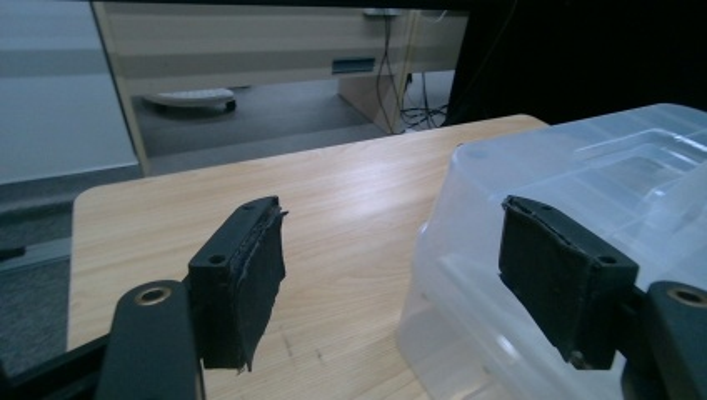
| camera-to-spot at (682, 137) distance (millimeters) | 289 |
| the spot at (362, 30) depth (from camera) (millimeters) | 1514 |
| farther from viewpoint the spot at (219, 319) vs the spot at (411, 329) | spot at (411, 329) |
| far object the spot at (184, 309) vs the spot at (426, 59) | spot at (426, 59) |
| the spot at (429, 54) depth estimate (millimeters) | 1737 |
